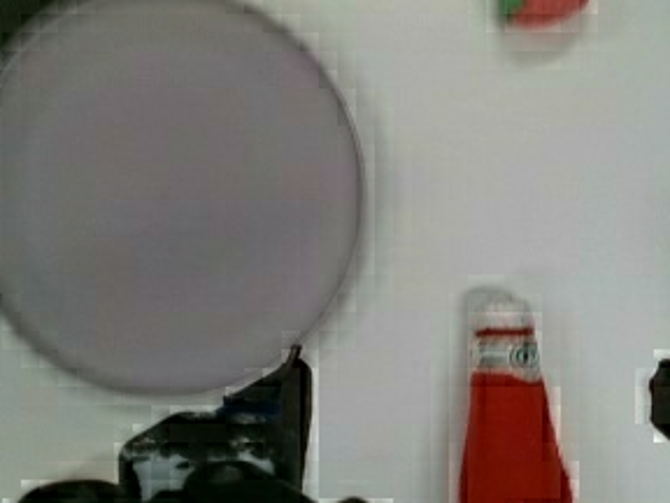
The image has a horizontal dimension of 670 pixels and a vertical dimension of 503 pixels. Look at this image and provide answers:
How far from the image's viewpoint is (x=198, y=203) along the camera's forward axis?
1.287 feet

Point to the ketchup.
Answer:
(515, 441)

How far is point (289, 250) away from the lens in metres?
0.399

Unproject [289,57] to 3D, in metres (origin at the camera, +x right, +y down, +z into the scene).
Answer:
(-0.025, -0.105, 0.389)

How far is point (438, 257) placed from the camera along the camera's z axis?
41.0 cm

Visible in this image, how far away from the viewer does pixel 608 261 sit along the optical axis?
423mm

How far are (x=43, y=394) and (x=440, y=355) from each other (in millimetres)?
227

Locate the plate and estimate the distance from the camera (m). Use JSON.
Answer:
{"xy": [159, 196], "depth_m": 0.391}

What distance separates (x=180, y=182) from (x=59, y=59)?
89 mm

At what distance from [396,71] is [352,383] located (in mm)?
179

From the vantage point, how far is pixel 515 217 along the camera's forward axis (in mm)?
411

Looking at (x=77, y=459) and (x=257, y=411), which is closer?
(x=257, y=411)

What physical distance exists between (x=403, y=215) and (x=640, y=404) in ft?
0.605

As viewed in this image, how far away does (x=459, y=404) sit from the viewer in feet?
1.386

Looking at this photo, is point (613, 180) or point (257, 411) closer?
point (257, 411)

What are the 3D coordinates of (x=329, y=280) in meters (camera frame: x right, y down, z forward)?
(-0.003, 0.016, 0.404)

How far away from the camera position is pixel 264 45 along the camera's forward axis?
387mm

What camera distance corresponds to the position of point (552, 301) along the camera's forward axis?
16.60 inches
